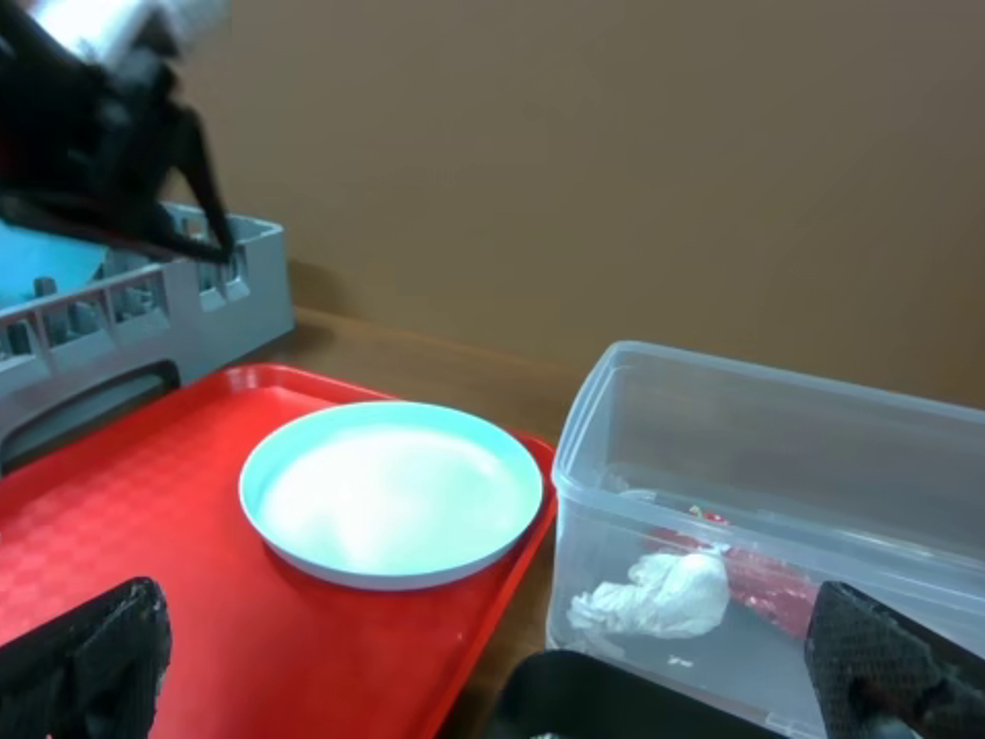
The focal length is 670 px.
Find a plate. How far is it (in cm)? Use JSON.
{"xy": [392, 489], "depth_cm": 42.5}
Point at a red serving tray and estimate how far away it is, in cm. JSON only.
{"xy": [310, 657], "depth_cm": 30.6}
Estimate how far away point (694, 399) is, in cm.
41.5
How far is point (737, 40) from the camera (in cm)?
48.2
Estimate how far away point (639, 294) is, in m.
0.583
